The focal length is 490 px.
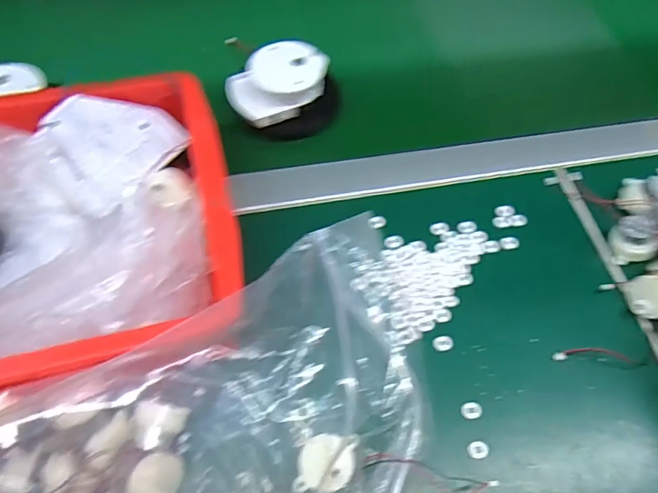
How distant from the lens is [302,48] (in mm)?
439

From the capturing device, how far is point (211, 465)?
30.4 centimetres

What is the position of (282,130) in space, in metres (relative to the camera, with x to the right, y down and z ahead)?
(-0.042, -0.104, 0.439)

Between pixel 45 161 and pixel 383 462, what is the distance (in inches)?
11.65

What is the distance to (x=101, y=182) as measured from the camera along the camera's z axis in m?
0.355

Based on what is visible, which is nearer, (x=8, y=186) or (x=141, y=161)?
(x=8, y=186)

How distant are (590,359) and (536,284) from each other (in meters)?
0.066

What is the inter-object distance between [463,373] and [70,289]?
27.0 centimetres

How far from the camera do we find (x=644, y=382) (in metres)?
0.349

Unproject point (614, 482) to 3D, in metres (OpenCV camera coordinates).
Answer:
(0.185, 0.153, 0.315)

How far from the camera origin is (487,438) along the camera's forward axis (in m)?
0.324

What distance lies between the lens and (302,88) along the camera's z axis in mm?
420

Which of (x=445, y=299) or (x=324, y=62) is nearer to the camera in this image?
(x=445, y=299)

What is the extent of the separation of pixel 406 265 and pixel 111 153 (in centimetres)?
23.6

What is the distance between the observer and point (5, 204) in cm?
32.7

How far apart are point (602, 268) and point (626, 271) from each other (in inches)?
0.74

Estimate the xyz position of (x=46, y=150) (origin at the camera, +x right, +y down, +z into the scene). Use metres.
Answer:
(-0.195, -0.066, 0.335)

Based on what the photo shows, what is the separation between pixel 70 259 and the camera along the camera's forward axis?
310 mm

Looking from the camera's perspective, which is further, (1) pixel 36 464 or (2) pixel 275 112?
(2) pixel 275 112

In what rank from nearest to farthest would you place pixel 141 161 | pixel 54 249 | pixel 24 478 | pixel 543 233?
1. pixel 24 478
2. pixel 54 249
3. pixel 141 161
4. pixel 543 233

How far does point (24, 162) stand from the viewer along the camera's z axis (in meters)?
0.331

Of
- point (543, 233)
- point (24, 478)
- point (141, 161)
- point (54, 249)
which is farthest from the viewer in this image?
point (543, 233)

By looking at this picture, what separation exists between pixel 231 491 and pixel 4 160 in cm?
26.4
